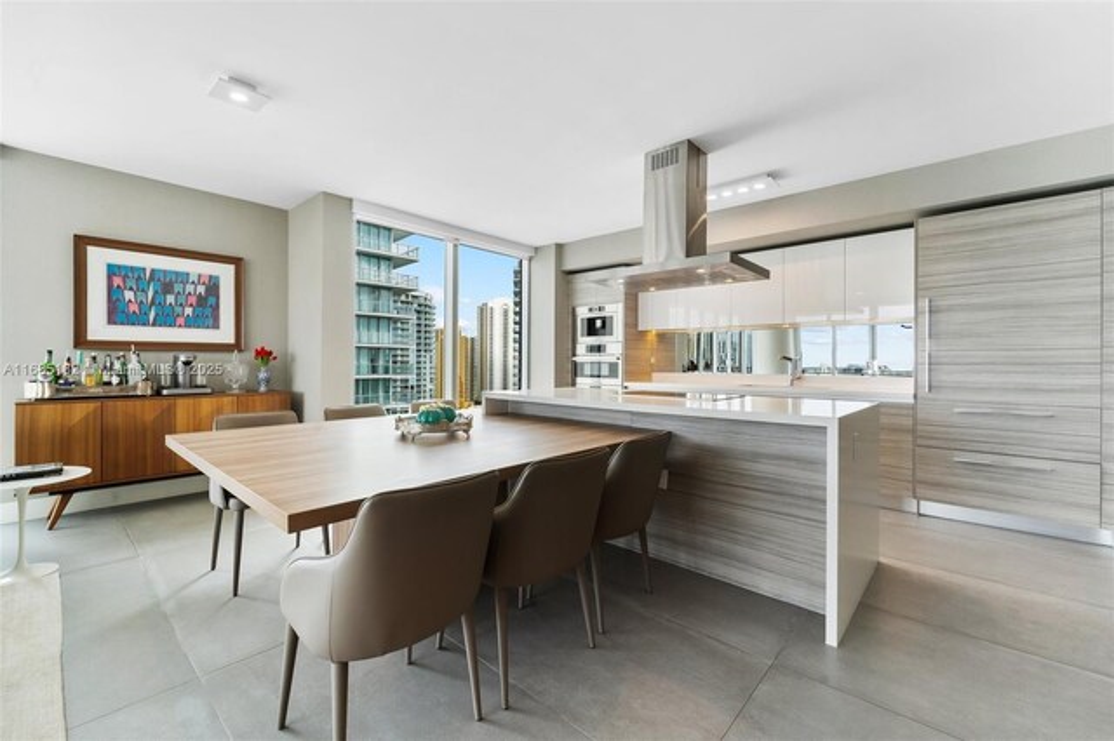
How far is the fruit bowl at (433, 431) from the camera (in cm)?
238.3
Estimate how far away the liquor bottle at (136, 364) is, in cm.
374.6
